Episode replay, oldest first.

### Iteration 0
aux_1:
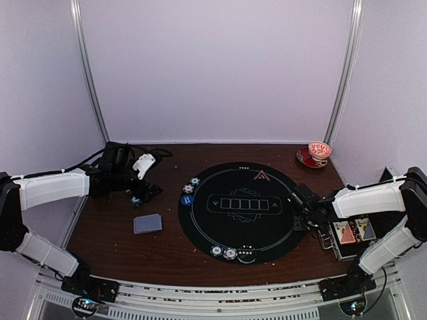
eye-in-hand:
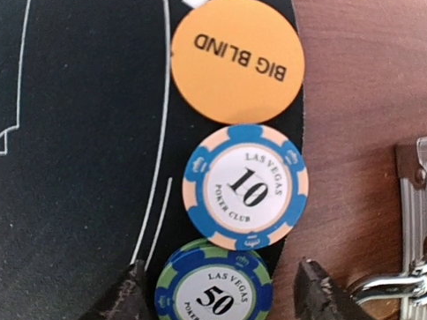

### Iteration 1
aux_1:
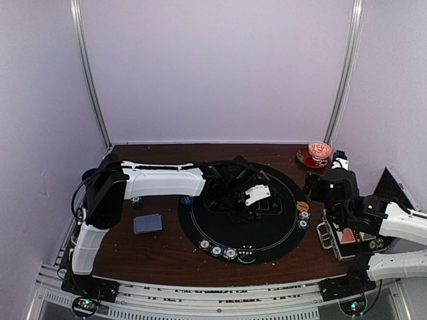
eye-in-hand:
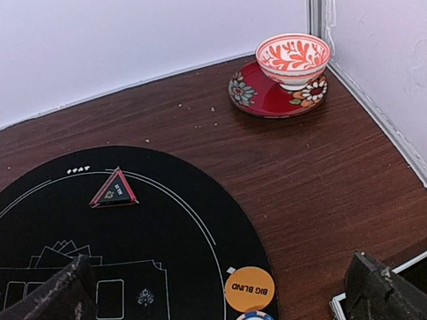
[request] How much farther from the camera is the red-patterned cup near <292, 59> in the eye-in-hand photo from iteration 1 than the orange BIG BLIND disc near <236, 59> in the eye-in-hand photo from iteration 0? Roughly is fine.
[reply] 15in
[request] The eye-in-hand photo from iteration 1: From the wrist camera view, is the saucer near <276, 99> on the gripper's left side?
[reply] no
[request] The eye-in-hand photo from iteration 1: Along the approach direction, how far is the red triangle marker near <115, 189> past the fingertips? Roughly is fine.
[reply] 10in
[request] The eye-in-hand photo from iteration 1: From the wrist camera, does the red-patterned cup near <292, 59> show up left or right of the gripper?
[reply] right
